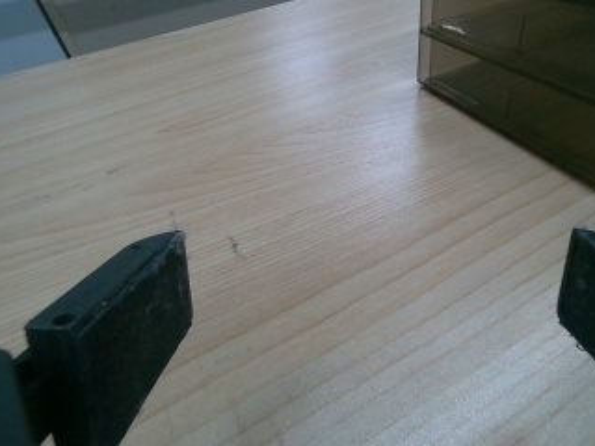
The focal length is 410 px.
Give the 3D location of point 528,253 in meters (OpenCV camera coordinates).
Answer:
(0.089, 0.012, 0.148)

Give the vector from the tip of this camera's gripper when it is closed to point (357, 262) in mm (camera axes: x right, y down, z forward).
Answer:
(5, 8, 45)

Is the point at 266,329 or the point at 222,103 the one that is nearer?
the point at 266,329

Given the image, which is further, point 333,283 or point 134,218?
point 134,218

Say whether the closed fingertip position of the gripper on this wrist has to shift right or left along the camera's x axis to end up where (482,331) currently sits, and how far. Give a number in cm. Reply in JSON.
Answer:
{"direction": "right", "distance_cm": 4.3}

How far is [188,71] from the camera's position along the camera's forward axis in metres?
0.317

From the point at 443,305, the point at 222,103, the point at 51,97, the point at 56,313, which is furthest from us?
the point at 51,97

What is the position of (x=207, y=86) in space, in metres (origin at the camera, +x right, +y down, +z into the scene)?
(-0.063, -0.097, 0.293)

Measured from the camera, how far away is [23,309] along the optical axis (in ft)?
0.550

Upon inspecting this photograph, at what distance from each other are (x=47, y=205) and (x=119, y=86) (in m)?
0.136

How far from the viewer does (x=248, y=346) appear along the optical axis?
0.458ft

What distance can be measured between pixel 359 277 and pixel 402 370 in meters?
0.039

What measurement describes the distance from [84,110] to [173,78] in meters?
0.066

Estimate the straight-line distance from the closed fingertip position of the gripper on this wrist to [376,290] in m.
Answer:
0.041

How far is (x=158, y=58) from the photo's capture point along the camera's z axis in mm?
347

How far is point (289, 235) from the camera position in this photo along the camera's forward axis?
0.175 m

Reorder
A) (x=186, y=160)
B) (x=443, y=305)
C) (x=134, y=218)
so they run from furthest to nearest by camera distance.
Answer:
(x=186, y=160), (x=134, y=218), (x=443, y=305)

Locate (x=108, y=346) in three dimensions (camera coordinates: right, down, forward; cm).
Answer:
(-2.9, 1.9, 6.4)

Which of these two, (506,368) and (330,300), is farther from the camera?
(330,300)

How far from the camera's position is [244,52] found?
33.1cm

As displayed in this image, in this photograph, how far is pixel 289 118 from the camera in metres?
0.246

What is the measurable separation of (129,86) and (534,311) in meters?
0.305

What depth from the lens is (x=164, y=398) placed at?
13.1cm

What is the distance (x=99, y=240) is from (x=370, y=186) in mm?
127

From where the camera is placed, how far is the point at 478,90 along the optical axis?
205 millimetres

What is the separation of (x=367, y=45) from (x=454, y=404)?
10.78 inches

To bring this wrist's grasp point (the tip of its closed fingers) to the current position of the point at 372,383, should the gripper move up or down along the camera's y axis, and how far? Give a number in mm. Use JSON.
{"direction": "down", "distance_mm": 42}
